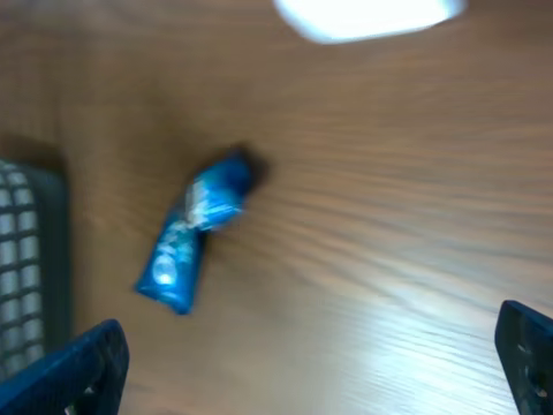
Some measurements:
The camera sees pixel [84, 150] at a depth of 18 inches.
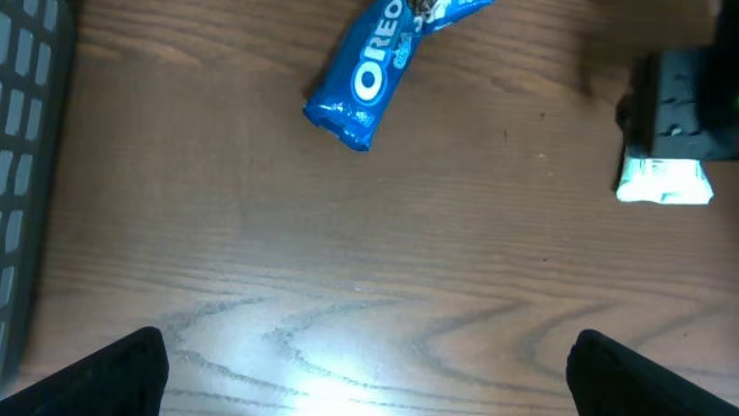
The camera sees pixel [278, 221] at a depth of 13 inches.
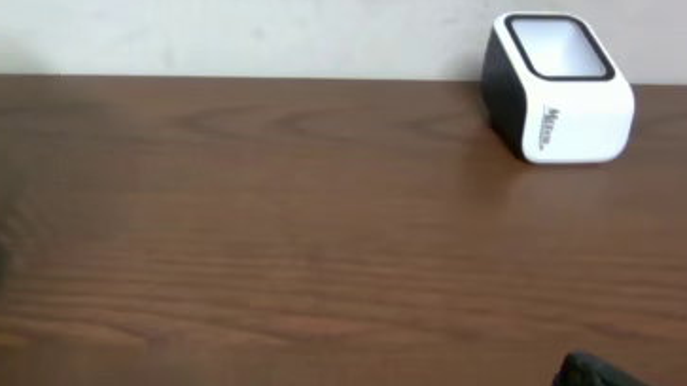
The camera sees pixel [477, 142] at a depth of 21 inches.
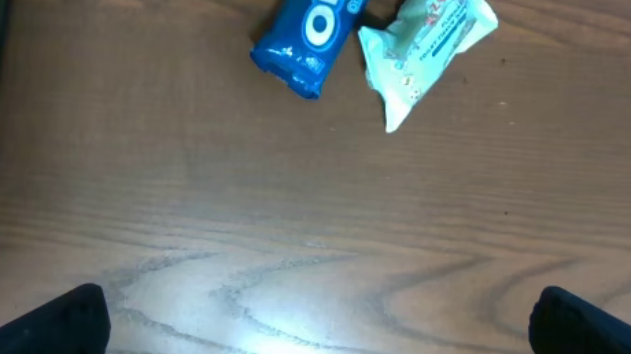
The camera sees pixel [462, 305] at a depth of 15 inches.
